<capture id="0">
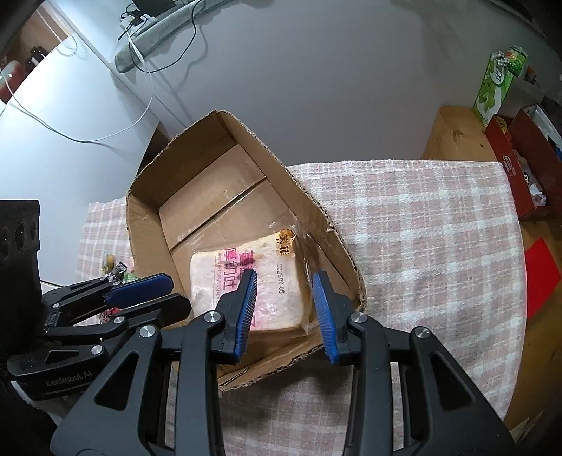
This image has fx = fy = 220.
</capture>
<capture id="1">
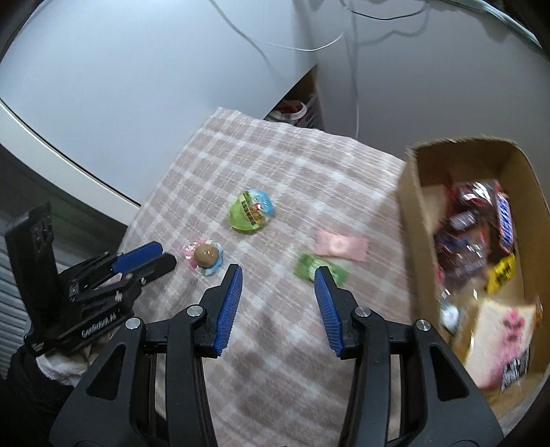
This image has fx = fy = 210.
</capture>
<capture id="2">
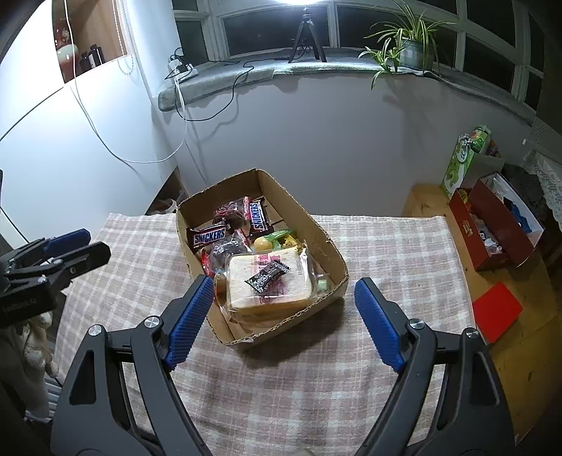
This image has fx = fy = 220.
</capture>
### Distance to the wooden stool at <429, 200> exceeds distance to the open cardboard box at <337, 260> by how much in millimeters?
436 mm

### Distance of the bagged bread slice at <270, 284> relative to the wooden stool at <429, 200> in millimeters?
744 mm

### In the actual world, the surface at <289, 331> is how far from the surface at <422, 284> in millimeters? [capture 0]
125 mm

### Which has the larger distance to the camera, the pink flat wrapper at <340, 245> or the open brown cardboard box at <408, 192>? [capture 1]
the pink flat wrapper

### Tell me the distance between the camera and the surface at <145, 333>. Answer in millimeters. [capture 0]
61 mm

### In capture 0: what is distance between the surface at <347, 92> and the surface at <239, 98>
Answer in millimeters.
321 mm

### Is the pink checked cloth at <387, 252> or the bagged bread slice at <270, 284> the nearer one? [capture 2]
the bagged bread slice

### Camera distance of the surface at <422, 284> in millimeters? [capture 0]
161 mm

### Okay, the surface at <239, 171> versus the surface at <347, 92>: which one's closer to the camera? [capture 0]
the surface at <239, 171>

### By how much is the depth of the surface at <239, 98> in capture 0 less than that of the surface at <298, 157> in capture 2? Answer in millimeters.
168 mm

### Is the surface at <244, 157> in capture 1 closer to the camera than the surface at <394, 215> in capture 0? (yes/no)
no

